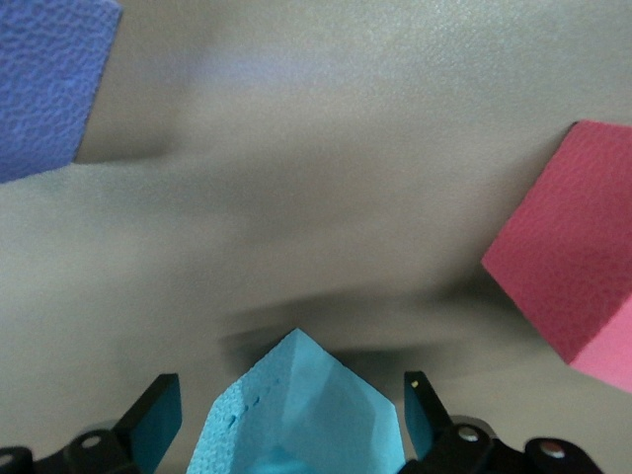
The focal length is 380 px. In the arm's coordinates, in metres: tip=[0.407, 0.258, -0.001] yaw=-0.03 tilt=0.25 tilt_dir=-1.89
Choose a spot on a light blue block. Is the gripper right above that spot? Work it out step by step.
Light blue block: pixel (297, 416)
Going straight down, the gripper lands at: (294, 373)
Gap right in the image: about 0.007 m
Gap up in the image: about 0.023 m, after correcting for the viewing angle (in raw pixels, the point is below the landing spot)
Image right, in the arm's axes = (cos(yaw), sin(yaw)) = (cos(-0.03), sin(-0.03)) = (1.000, -0.030)
Image up, in the arm's axes = (-sin(yaw), cos(yaw)) = (0.030, 1.000)
Move = gap right * image right + gap up * image up = 0.007 * (1.000, -0.030) + 0.023 * (0.030, 1.000) = (0.008, 0.023) m
Target = tip + move = (0.407, 0.258) + (0.008, 0.023) = (0.415, 0.281) m
Length of the move = sqrt(0.008^2 + 0.023^2) = 0.024 m
Lined up (within 0.02 m)? 0.024 >= 0.02, so no
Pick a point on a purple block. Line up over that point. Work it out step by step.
Purple block: pixel (39, 80)
Going straight down, the gripper lands at: (294, 373)
Gap right in the image: about -0.064 m
Gap up in the image: about 0.119 m
Image right, in the arm's axes = (cos(yaw), sin(yaw)) = (cos(-0.03), sin(-0.03)) = (1.000, -0.030)
Image up, in the arm's axes = (-sin(yaw), cos(yaw)) = (0.030, 1.000)
Move = gap right * image right + gap up * image up = -0.064 * (1.000, -0.030) + 0.119 * (0.030, 1.000) = (-0.060, 0.121) m
Target = tip + move = (0.407, 0.258) + (-0.060, 0.121) = (0.347, 0.379) m
Length of the move = sqrt((-0.060)^2 + 0.121^2) = 0.135 m
Lined up already (within 0.02 m)? 0.135 >= 0.02, so no
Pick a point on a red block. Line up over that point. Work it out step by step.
Red block: pixel (573, 268)
Going straight down, the gripper lands at: (294, 373)
Gap right in the image: about 0.083 m
Gap up in the image: about 0.070 m
Image right, in the arm's axes = (cos(yaw), sin(yaw)) = (cos(-0.03), sin(-0.03)) = (1.000, -0.030)
Image up, in the arm's axes = (-sin(yaw), cos(yaw)) = (0.030, 1.000)
Move = gap right * image right + gap up * image up = 0.083 * (1.000, -0.030) + 0.070 * (0.030, 1.000) = (0.085, 0.068) m
Target = tip + move = (0.407, 0.258) + (0.085, 0.068) = (0.492, 0.326) m
Length of the move = sqrt(0.085^2 + 0.068^2) = 0.109 m
Lined up already (within 0.02 m)? 0.109 >= 0.02, so no
